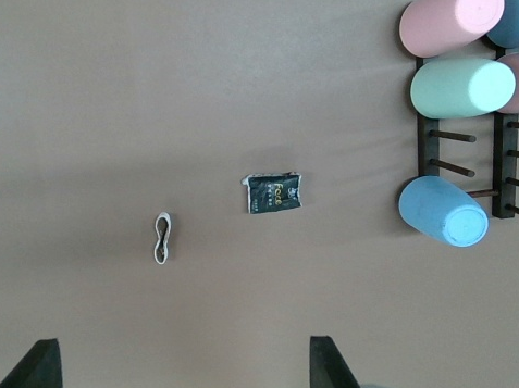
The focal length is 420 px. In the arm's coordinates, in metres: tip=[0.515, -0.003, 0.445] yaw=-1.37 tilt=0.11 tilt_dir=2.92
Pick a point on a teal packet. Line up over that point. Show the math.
Teal packet: at (272, 194)
Going straight down, the gripper lands at: (216, 166)
Gap right in the picture ≈ 0.079 m
Gap up in the picture ≈ -0.035 m
Picture right, in the arm's axes = (cos(yaw), sin(yaw)) = (cos(-1.37), sin(-1.37)) = (0.199, -0.980)
Picture up, in the arm's axes = (-sin(yaw), cos(yaw)) = (0.980, 0.199)
Move = gap right × picture right + gap up × picture up = 0.079 × (0.199, -0.980) + (-0.035) × (0.980, 0.199) = (-0.019, -0.084) m
Target = tip + move = (0.515, -0.003) + (-0.019, -0.084) = (0.496, -0.087) m
Distance to move = √((-0.019)² + (-0.084)²) = 0.086 m
Lined up before the move (within 0.02 m)? 0.086 ≥ 0.02, so no
